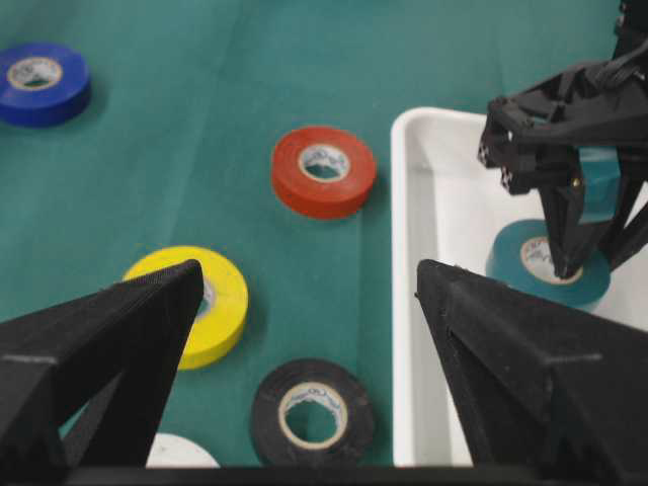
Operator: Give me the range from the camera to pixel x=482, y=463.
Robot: Maybe 11.6 centimeters.
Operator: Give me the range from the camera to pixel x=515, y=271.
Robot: Maybe 35.9 centimeters.
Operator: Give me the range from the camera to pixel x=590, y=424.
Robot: Maybe 7.7 centimeters.
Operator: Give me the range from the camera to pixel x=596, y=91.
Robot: Maybe 30.9 centimeters.
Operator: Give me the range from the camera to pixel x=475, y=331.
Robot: Maybe 11.6 centimeters.
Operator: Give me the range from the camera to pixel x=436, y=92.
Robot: Maybe 54.5 centimeters.
